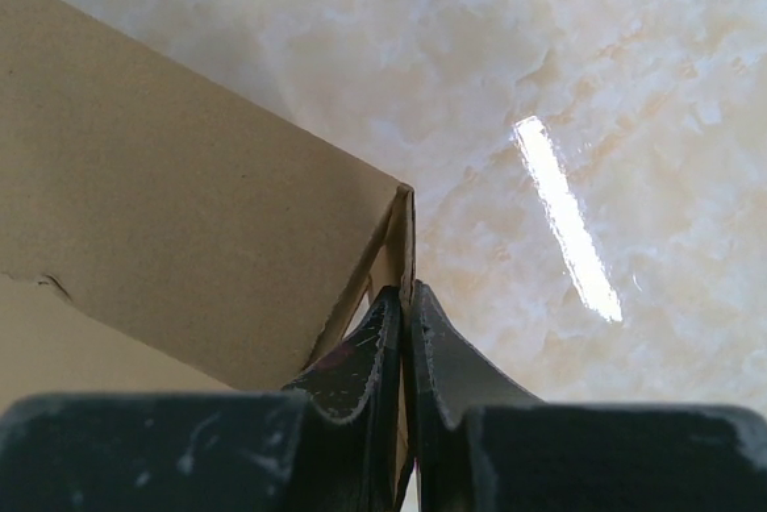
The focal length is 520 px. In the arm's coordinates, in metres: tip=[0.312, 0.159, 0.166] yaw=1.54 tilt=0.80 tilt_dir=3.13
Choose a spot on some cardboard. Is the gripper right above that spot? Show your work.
Cardboard: at (208, 244)
Going straight down, the gripper lands at: (414, 242)
Error right in the picture ≈ -0.051 m
Error up in the picture ≈ 0.016 m
Picture right, in the arm's axes = (cos(yaw), sin(yaw)) = (cos(1.54), sin(1.54)) = (0.031, 1.000)
Picture up, in the arm's axes = (-sin(yaw), cos(yaw)) = (-1.000, 0.031)
Move = error right × picture right + error up × picture up = -0.051 × (0.031, 1.000) + 0.016 × (-1.000, 0.031) = (-0.018, -0.051) m
Target = tip + move = (0.312, 0.159) + (-0.018, -0.051) = (0.294, 0.108) m
Length of the move = √((-0.018)² + (-0.051)²) = 0.054 m
Lined up (within 0.02 m)? 0.054 ≥ 0.02, so no
